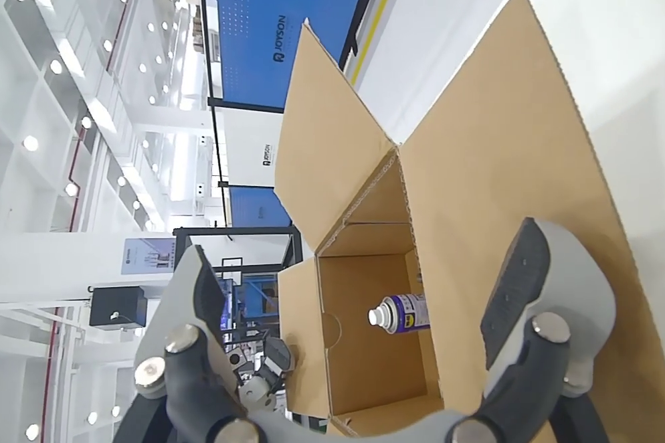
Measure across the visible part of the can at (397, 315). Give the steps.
Actual span ≈ 4.3 cm
Opposite edges: (394, 295), (400, 333)
Span in the image = √((400 - 394)² + (333 - 295)²) = 38 px
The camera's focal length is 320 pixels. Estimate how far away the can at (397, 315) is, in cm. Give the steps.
Depth = focal length × actual span / span in the image = 320 × 4.3 / 38 = 36.2 cm
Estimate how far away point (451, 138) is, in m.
0.15
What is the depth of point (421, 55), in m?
1.84
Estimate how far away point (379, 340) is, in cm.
46.9
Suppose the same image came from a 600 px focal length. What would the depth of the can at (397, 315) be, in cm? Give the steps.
Depth = focal length × actual span / span in the image = 600 × 4.3 / 38 = 67.9 cm
